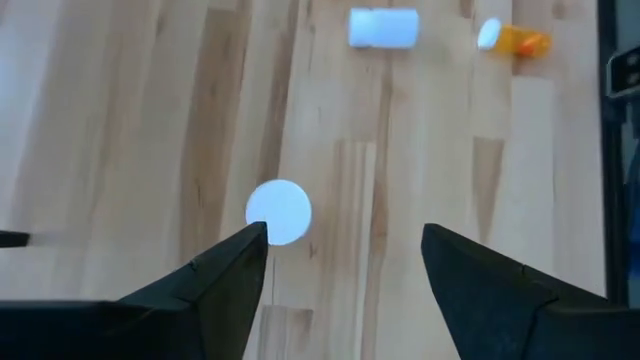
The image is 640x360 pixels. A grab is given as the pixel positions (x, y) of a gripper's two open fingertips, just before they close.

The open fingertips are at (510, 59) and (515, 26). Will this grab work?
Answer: Yes

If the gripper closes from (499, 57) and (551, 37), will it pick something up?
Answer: No

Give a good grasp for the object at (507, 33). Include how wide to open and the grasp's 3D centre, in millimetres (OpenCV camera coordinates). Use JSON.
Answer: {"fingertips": [[510, 70], [517, 17]], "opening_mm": 60, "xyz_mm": [194, -141, 325]}

